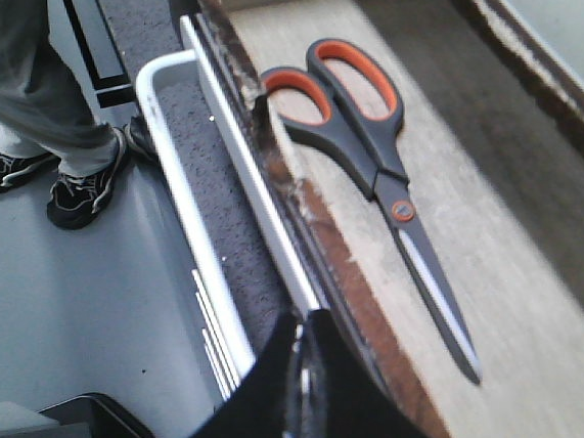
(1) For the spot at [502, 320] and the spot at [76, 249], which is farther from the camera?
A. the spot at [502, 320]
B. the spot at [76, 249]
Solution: B.
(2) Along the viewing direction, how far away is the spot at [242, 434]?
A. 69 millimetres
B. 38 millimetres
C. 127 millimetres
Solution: A.
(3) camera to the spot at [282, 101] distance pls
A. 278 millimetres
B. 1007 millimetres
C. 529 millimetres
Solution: A.
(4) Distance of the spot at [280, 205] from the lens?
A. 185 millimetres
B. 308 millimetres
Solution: A.
